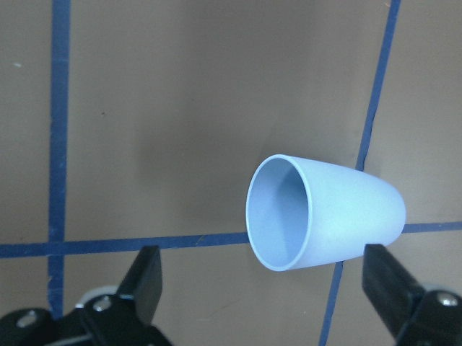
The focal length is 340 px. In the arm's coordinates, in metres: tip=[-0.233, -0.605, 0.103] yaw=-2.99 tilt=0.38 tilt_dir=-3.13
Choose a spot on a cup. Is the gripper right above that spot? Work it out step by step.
Cup: pixel (315, 212)
Where the gripper would land: (203, 190)
Offset right in the image ~ 0.048 m
Offset up in the image ~ 0.003 m
Image right, in the arm's axes = (cos(yaw), sin(yaw)) = (cos(-2.99), sin(-2.99)) = (-0.989, -0.151)
Image up, in the arm's axes = (-sin(yaw), cos(yaw)) = (0.151, -0.989)
Move = offset right * image right + offset up * image up = 0.048 * (-0.989, -0.151) + 0.003 * (0.151, -0.989) = (-0.047, -0.010) m
Goal = tip + move = (-0.233, -0.605) + (-0.047, -0.010) = (-0.280, -0.615) m
Distance to move = sqrt((-0.047)**2 + (-0.010)**2) = 0.048 m
Lined up (within 0.02 m)? 0.048 >= 0.02, so no
